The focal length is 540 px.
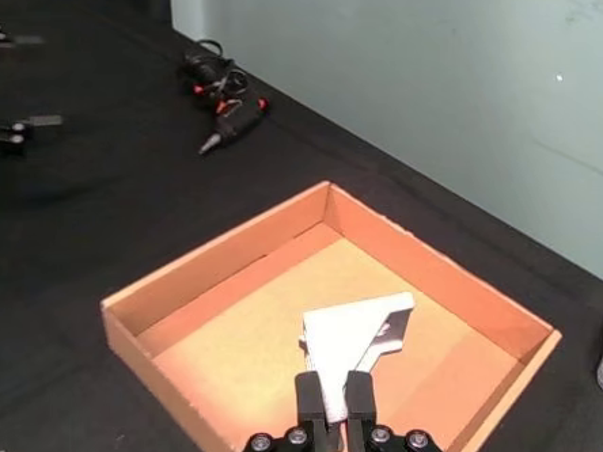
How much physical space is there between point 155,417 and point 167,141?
0.286 m

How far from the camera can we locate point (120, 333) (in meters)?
0.307

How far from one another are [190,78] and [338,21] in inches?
15.71

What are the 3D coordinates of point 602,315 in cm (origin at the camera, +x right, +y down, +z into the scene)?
(23.2, 6.9, 41.6)

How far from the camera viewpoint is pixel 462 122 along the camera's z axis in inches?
30.81

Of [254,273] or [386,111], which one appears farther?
[386,111]

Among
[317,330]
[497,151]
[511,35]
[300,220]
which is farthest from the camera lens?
[497,151]

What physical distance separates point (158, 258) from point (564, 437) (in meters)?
0.295

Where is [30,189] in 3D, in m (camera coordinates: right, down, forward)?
(-0.224, -0.031, 0.436)

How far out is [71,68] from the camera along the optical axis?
600 millimetres

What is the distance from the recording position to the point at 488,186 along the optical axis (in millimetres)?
798

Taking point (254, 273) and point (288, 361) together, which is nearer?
point (288, 361)

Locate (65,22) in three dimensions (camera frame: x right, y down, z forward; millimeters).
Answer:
(-315, -272, 695)

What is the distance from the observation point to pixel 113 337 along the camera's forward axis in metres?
0.320

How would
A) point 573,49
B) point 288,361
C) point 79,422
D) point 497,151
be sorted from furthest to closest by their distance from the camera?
point 497,151
point 573,49
point 288,361
point 79,422

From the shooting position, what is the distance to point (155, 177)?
472 millimetres

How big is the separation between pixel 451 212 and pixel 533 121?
305 millimetres

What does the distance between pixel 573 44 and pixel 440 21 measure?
0.183 meters

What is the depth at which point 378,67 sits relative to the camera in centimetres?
84.9

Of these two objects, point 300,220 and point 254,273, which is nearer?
point 254,273

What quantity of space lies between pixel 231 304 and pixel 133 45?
439 mm

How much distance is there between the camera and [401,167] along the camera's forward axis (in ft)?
1.741

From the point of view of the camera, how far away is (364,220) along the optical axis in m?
0.419
